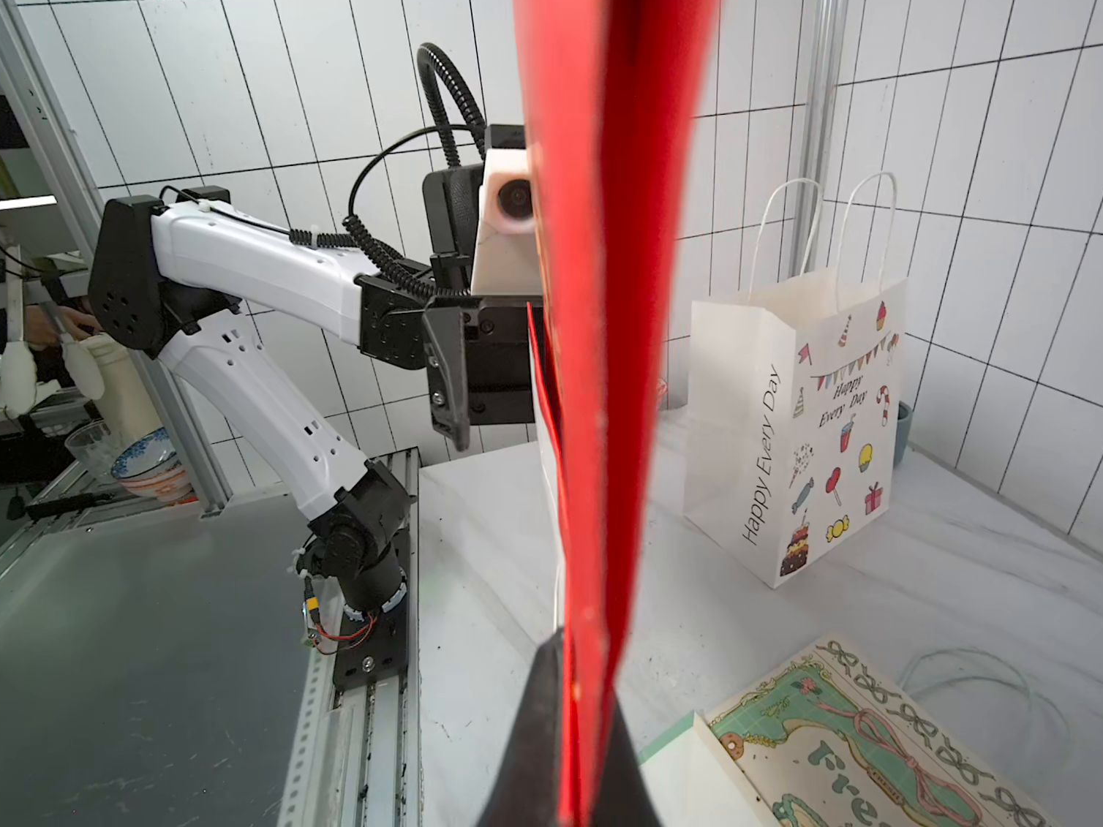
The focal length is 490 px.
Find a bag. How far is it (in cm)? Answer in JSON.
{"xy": [793, 349], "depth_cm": 42.3}
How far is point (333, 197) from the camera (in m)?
0.64
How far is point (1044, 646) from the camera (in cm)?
43.6
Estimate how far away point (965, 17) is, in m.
0.56
